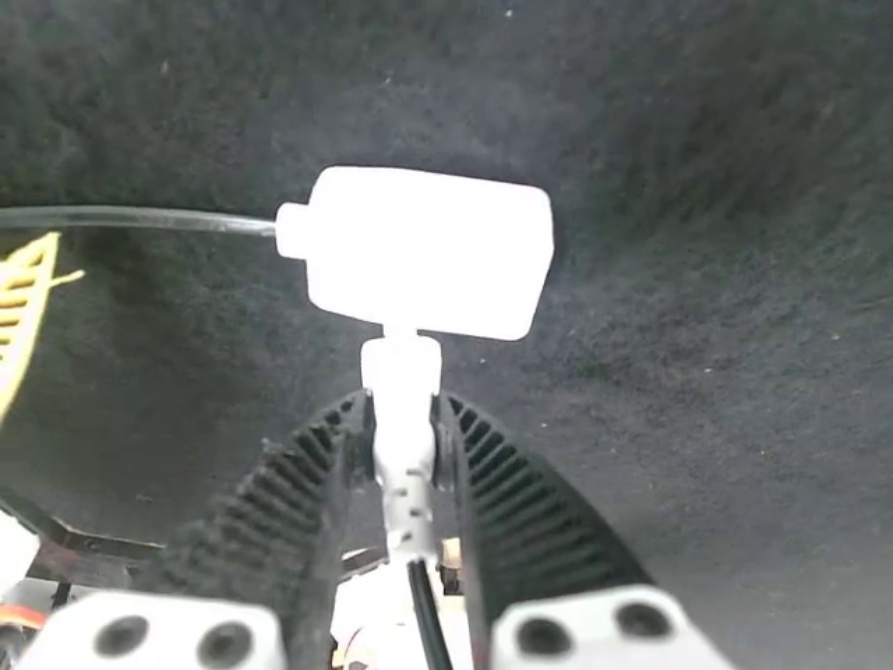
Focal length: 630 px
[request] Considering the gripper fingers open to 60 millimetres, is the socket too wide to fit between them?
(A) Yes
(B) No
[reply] (B) No
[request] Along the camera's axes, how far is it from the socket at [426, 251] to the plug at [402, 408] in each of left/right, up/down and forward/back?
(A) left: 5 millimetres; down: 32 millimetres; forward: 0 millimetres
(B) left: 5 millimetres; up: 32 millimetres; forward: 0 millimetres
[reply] (A) left: 5 millimetres; down: 32 millimetres; forward: 0 millimetres
